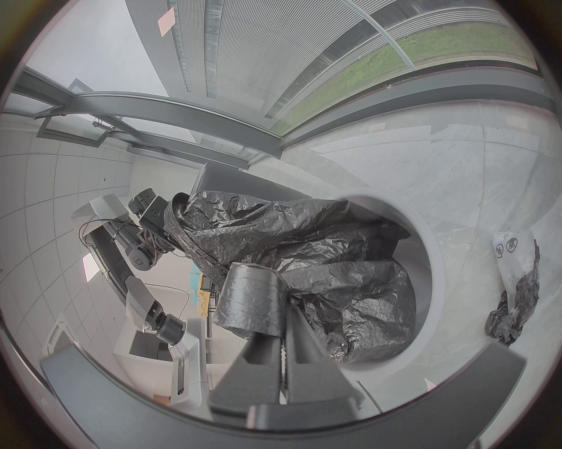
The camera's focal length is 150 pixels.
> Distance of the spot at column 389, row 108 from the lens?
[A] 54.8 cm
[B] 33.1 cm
B
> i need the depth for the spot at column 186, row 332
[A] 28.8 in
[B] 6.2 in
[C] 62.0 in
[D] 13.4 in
D
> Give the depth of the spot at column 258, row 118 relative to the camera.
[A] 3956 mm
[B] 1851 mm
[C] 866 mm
C
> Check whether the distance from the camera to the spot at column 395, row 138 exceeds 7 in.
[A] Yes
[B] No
A
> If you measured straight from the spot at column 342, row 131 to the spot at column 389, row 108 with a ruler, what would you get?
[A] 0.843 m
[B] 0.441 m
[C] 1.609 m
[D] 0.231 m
D
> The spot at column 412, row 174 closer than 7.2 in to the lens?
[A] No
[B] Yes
A
